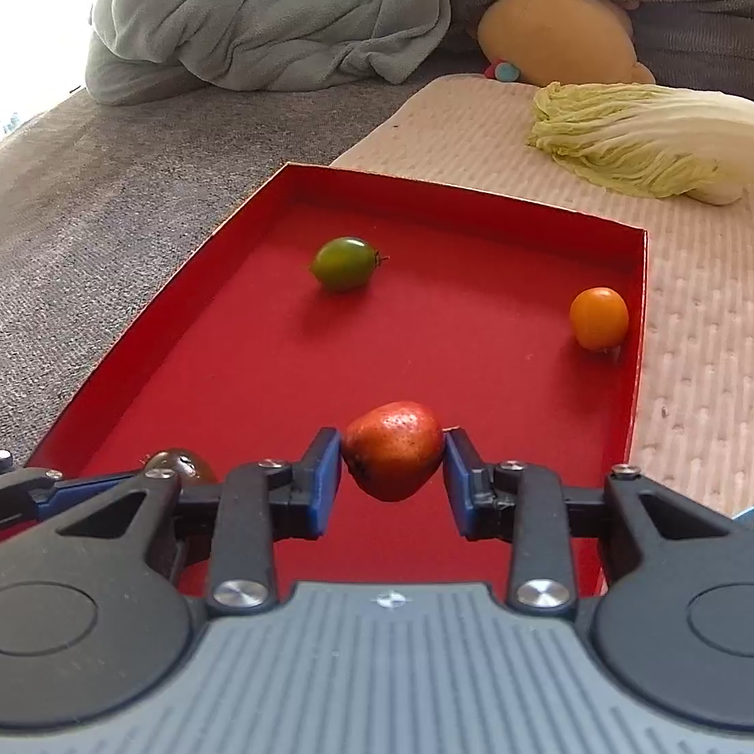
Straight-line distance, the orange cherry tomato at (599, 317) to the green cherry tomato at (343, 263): 14 centimeters.
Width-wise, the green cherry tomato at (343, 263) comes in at 3 centimeters.
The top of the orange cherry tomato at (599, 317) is 3 centimeters above the bed.
